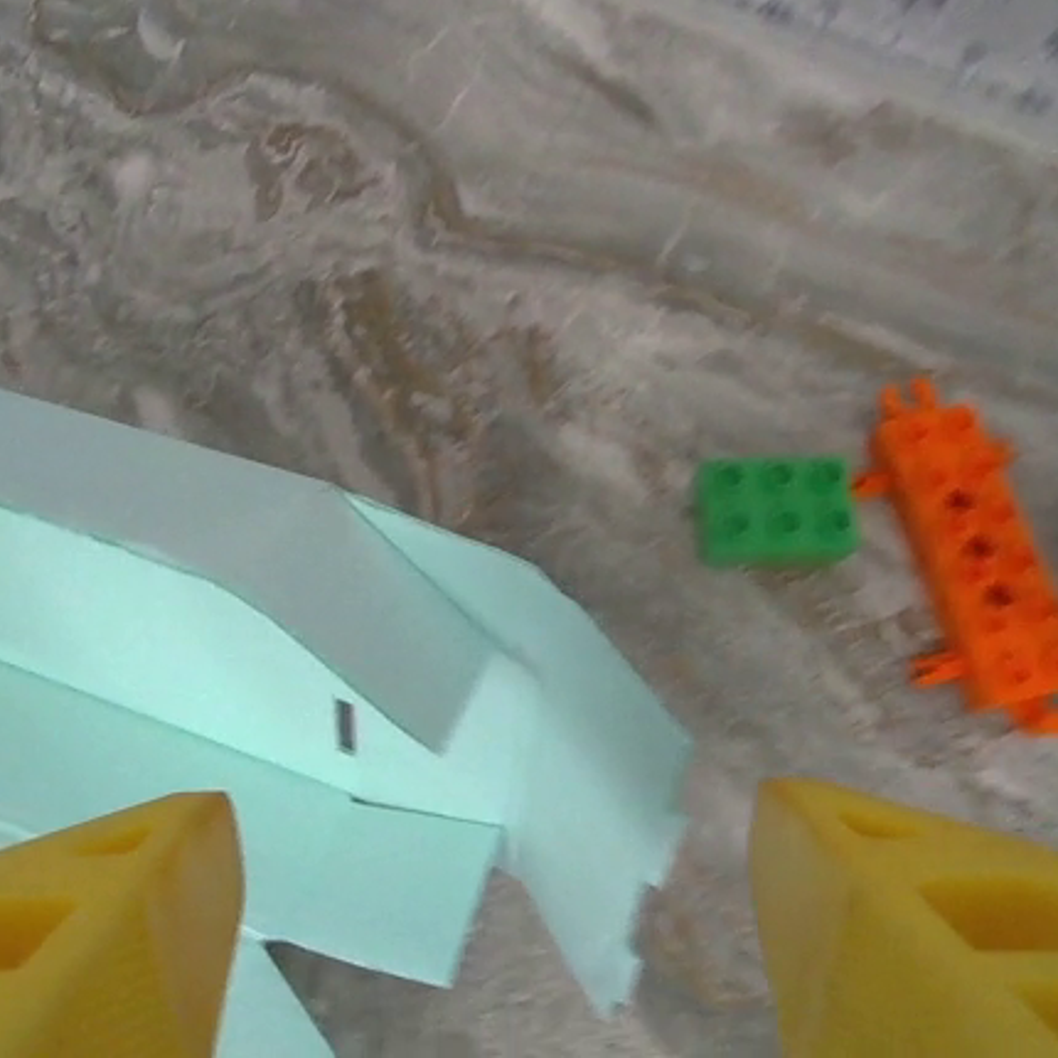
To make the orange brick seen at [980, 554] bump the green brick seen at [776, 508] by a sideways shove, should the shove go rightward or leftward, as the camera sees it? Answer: Leftward
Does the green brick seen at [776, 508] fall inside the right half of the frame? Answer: Yes
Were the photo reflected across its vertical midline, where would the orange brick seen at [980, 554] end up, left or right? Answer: Left
